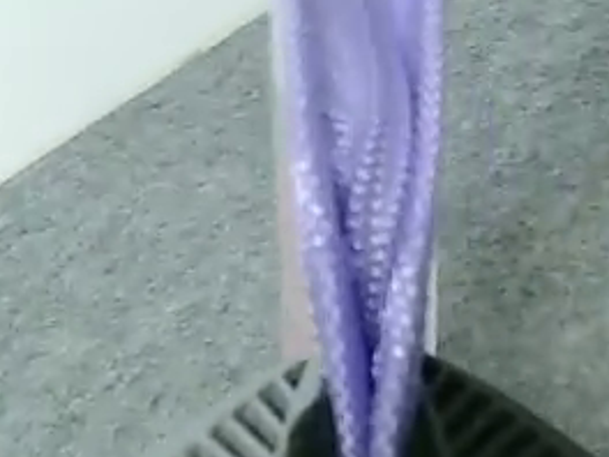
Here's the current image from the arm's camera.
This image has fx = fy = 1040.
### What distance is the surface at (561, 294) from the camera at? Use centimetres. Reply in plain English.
Along the camera's viewing axis, the surface at (561, 294) is 35.0 cm out.

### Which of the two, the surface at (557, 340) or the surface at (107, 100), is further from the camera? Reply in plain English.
Comparing how far the surface at (557, 340) and the surface at (107, 100) are from the camera, the farther is the surface at (107, 100).

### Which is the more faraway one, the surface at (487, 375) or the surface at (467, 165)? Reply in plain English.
Of the surface at (487, 375) and the surface at (467, 165), the camera is farther from the surface at (467, 165).

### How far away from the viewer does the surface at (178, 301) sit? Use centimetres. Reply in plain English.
The depth at the surface at (178, 301) is 42.0 cm.

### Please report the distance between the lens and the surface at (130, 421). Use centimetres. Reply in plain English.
From the lens, the surface at (130, 421) is about 38.1 cm away.

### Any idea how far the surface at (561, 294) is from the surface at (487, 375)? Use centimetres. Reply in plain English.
The surface at (561, 294) and the surface at (487, 375) sit about 4.1 cm from each other.

